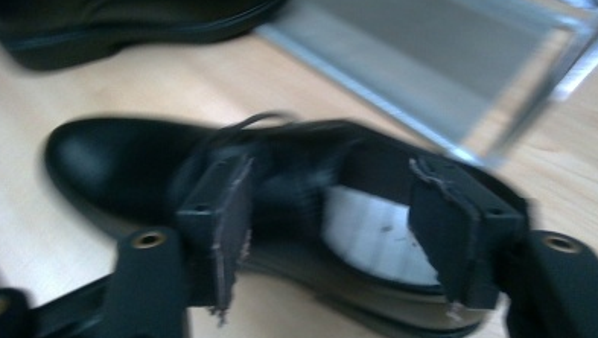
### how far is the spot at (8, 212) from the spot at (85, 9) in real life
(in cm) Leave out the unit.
17.8

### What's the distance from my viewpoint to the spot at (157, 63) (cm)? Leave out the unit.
31.2

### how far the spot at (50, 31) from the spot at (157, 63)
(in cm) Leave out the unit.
8.6

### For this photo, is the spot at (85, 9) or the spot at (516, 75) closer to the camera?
spot at (85, 9)

